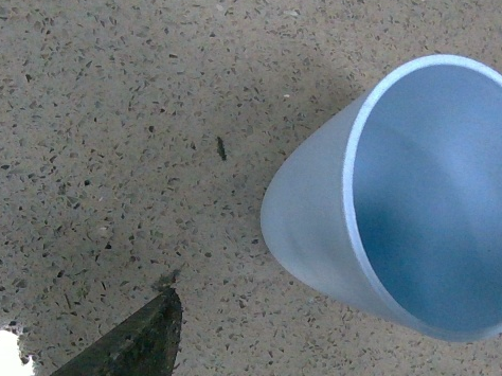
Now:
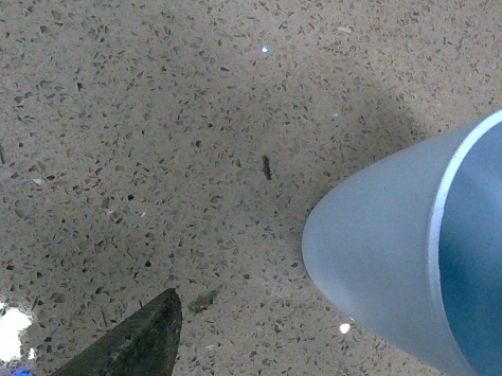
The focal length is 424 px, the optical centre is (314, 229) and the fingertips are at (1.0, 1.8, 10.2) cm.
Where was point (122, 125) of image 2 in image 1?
[74, 114]
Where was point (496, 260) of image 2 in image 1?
[442, 218]
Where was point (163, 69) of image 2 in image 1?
[111, 58]
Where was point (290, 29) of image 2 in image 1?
[236, 14]
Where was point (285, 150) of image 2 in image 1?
[238, 132]
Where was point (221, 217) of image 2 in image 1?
[179, 198]
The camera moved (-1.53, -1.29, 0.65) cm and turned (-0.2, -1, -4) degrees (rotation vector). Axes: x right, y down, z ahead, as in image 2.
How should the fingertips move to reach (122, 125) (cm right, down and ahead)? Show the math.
Match in image 1: (74, 114)
Lens distortion: small
With the camera's turn undone = (74, 114) rotated by (0.2, 1, 4) degrees = (92, 97)
Disparity in x = 92 - 122 = -30 px
Pixels from centre = 92 - 314 = -222 px
Depth = (focal length × move right - pixels from centre × move ahead) / disparity = (424 × (-1.53) - (-222) × 0.65) / (-30) = (-648.72 - (-144.3)) / (-30) = -504.42 / (-30) = 16.8 cm
Right of the camera = (x - centre x) × depth / focal length = (122 - 314) × 16.8 / 424 = -7.6 cm
Down from the camera = (y - centre y) × depth / focal length = (125 - 229) × 16.8 / 424 = -4.1 cm
Offset = (right, down, depth) - fingertips = (-7.6, -4.1, 16.8) - (1.0, 1.8, 10.2) = (-8.6, -5.9, 6.6) cm
Would closing now pinch that exact spot? no
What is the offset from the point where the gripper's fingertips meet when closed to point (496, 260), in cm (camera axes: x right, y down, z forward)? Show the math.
Match in image 1: (442, 218)
Lens distortion: small
With the camera's turn undone = (442, 218) rotated by (0.2, 1, 4) degrees = (451, 226)
Disparity in x = 451 - 496 = -45 px
Pixels from centre = 451 - 314 = 137 px
Depth = (focal length × move right - pixels from centre × move ahead) / disparity = (424 × (-1.53) - 137 × 0.65) / (-45) = (-648.72 - 89.05) / (-45) = -737.77 / (-45) = 16.4 cm
Right of the camera = (x - centre x) × depth / focal length = (496 - 314) × 16.4 / 424 = 7.0 cm
Down from the camera = (y - centre y) × depth / focal length = (260 - 229) × 16.4 / 424 = 1.2 cm
Offset = (right, down, depth) - fingertips = (7.0, 1.2, 16.4) - (1.0, 1.8, 10.2) = (6.0, -0.6, 6.2) cm
Would closing now pinch that exact spot? no
